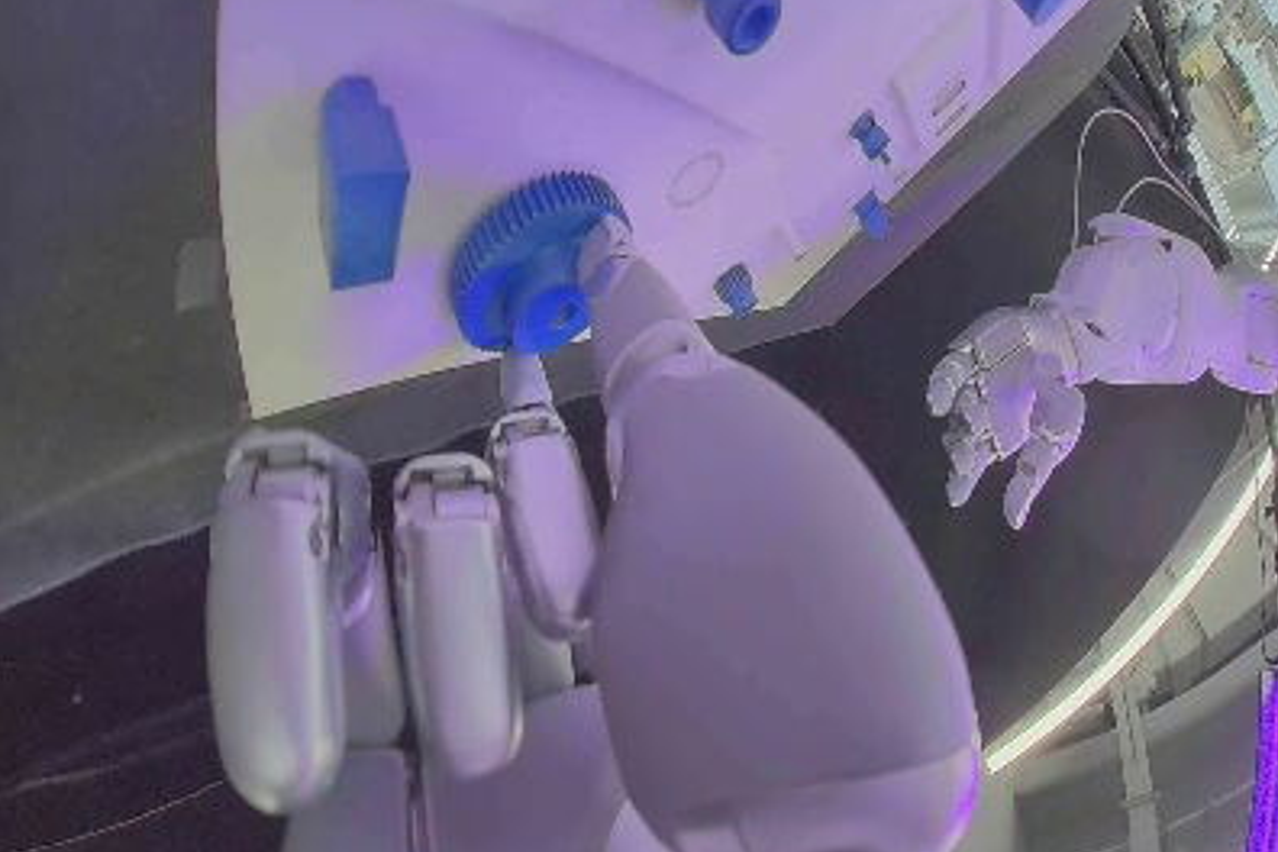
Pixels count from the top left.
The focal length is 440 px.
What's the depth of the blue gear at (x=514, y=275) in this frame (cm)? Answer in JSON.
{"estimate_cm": 11.2}
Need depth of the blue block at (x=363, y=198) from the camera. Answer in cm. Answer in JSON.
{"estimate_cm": 5.2}
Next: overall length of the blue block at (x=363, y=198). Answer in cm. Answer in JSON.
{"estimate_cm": 2.9}
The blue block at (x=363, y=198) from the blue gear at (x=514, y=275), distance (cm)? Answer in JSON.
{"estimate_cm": 6.0}
